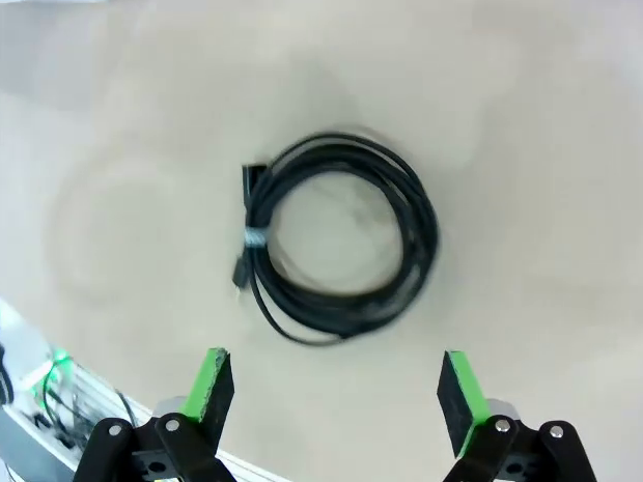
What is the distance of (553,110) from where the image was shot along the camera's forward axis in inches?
8.25

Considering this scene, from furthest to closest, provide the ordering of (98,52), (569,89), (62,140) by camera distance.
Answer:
(62,140) > (98,52) > (569,89)

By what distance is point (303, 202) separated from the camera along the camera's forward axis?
25.8cm

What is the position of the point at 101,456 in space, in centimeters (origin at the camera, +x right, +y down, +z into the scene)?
(-5.6, 5.4, 7.1)

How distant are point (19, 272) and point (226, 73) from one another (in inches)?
13.42

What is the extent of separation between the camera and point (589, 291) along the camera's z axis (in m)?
0.230

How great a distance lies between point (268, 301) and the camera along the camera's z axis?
27.8 cm

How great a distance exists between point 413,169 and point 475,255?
7.3 centimetres

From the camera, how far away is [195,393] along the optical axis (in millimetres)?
102

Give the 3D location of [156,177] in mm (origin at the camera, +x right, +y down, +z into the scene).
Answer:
(-131, -51, 275)

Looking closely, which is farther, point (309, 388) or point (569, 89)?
point (309, 388)

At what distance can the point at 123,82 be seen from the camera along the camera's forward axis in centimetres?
26.3

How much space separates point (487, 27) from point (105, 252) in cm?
35.8

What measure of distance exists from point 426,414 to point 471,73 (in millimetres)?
259

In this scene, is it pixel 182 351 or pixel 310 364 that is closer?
pixel 310 364

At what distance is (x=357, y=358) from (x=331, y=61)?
215 mm

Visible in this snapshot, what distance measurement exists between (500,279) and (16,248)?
0.490 m

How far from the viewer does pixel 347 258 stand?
26.0 centimetres

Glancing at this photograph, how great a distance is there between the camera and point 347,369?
279 mm

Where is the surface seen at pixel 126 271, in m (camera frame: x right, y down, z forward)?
(-0.174, 0.026, 0.301)

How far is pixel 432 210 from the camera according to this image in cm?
22.6

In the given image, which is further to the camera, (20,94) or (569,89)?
(20,94)

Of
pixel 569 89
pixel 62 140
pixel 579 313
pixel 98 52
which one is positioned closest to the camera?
pixel 569 89
